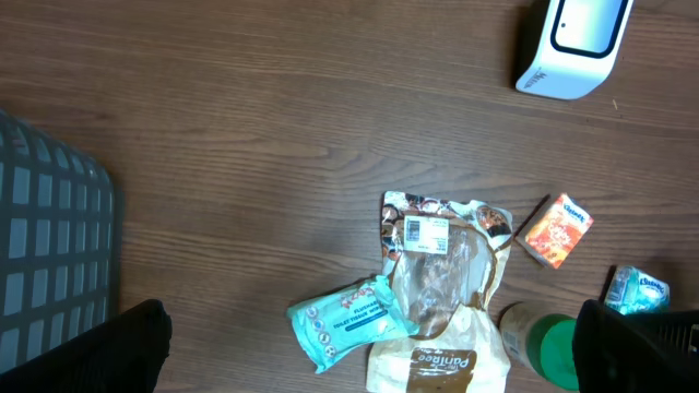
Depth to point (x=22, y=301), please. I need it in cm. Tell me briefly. In camera coordinates, point (x=22, y=301) has a depth of 24.8 centimeters.
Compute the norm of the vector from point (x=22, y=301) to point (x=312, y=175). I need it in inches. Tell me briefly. The distance from point (x=22, y=301) to point (x=312, y=175) is 10.7 inches.
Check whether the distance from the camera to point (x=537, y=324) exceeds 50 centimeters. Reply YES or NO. NO
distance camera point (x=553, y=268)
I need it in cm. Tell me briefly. The distance between the lens and point (x=553, y=268) is 42.6 centimeters.
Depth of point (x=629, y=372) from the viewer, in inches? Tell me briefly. The camera sees point (x=629, y=372) at a depth of 2.9 inches.
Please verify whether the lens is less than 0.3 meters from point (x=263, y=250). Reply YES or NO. NO
